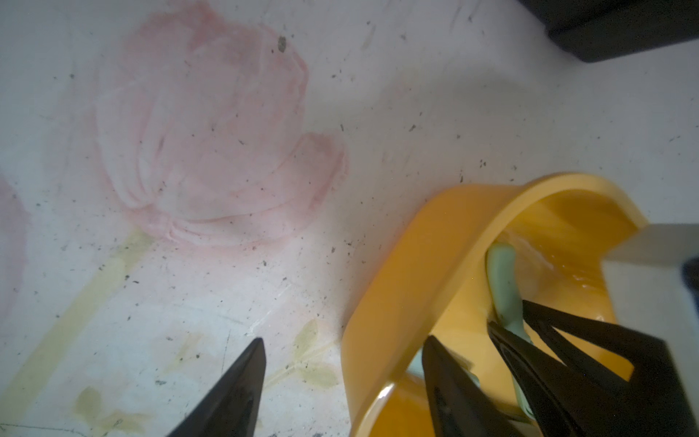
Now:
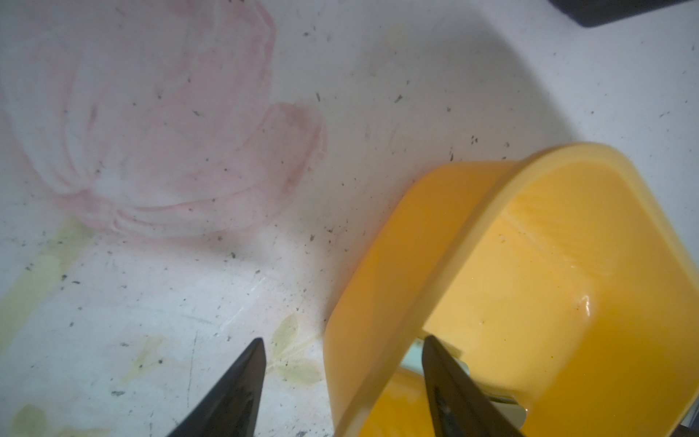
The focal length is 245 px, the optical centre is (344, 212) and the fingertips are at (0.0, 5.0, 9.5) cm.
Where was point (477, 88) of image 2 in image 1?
[484, 118]
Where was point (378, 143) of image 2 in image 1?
[393, 167]
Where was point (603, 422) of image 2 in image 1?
out of view
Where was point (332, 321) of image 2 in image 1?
[349, 327]
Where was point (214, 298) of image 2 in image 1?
[246, 301]
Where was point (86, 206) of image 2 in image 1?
[149, 218]
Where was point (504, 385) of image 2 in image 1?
[518, 404]
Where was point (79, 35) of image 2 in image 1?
[156, 82]
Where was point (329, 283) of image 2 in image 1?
[347, 292]
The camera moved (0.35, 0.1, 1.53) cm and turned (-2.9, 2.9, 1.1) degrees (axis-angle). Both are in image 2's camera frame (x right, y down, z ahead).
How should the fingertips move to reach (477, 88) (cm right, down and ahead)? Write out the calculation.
Match in image 1: (484, 118)
Lens distortion: small, but non-square pixels can throw off triangulation
Depth ≈ 13.5 cm
Right of the camera ≈ 7.3 cm
Down from the camera ≈ -6.4 cm
From the fingertips = (right, down, depth) - fingertips = (7.3, -6.4, 13.5) - (0.0, 5.0, 9.5) = (7.3, -11.4, 4.0) cm
Would the fingertips close on that exact spot? no
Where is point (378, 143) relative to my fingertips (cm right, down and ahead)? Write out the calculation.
Match in image 1: (393, 167)
Lens distortion: small, but non-square pixels can throw off triangulation
Depth ≈ 12.6 cm
Right of the camera ≈ 1.7 cm
Down from the camera ≈ -3.3 cm
From the fingertips = (right, down, depth) - fingertips = (1.7, -3.3, 12.6) - (0.0, 5.0, 9.5) = (1.7, -8.3, 3.1) cm
Would the fingertips close on that exact spot? no
